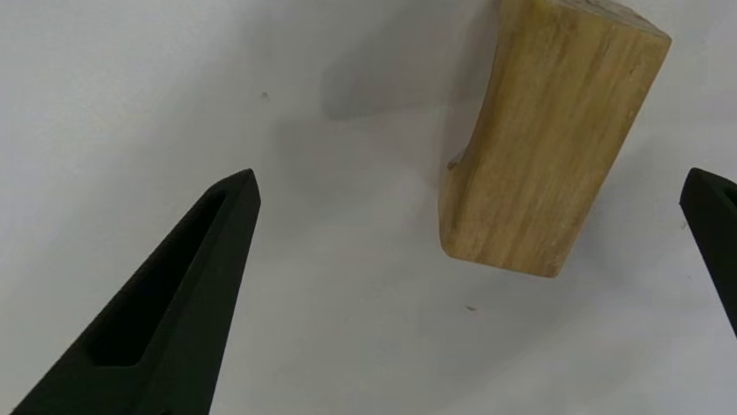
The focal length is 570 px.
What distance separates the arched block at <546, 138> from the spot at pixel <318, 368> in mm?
122

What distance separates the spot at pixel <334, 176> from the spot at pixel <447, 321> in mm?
62

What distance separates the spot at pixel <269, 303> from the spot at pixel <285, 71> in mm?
76

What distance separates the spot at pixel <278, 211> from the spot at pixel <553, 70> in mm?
89

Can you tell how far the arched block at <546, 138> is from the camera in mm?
110

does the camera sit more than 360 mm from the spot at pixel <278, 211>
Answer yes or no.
No

